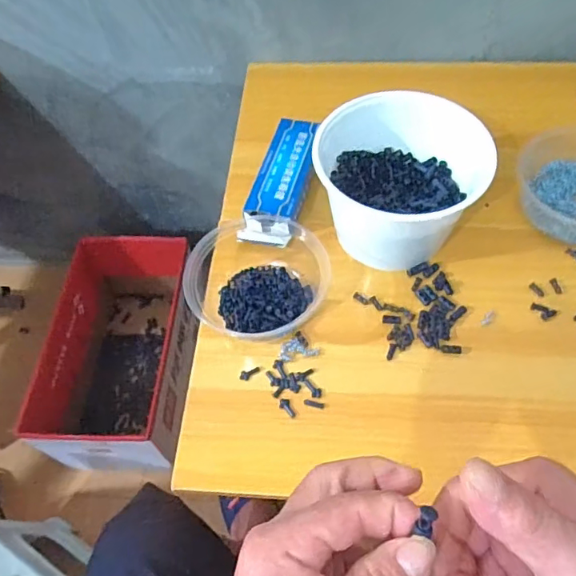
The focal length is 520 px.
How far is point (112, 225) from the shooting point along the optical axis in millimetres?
1091

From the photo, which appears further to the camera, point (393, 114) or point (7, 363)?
point (7, 363)

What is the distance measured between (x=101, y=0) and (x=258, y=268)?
45.4 cm

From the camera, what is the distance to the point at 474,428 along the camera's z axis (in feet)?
1.512

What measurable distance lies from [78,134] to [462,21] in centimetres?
62.3

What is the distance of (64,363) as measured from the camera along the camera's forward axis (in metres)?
0.915

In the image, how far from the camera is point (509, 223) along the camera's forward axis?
565 millimetres

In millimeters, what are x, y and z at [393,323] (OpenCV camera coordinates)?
(104, 35, 515)

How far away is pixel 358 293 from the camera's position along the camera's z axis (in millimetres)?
536

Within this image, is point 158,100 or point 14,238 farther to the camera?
point 14,238

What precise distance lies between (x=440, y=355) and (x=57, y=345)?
0.677 meters

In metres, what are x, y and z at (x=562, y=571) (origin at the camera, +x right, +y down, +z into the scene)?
(0.104, 0.107, 0.198)

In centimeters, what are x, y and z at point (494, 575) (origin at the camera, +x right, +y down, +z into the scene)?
(10.1, 14.1, 25.6)

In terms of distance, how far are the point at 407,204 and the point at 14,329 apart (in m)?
0.946

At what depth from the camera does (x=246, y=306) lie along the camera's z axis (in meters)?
0.524

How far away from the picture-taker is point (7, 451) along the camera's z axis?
3.298 ft

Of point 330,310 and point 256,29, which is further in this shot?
point 256,29

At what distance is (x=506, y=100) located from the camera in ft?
2.292

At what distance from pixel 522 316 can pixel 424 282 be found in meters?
0.099

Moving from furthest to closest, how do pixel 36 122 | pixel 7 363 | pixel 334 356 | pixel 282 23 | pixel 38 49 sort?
pixel 7 363, pixel 36 122, pixel 38 49, pixel 282 23, pixel 334 356

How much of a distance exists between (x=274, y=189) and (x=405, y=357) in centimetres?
23.1

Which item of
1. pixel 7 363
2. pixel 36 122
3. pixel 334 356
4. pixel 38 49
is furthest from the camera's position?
pixel 7 363

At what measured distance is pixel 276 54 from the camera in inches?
29.04
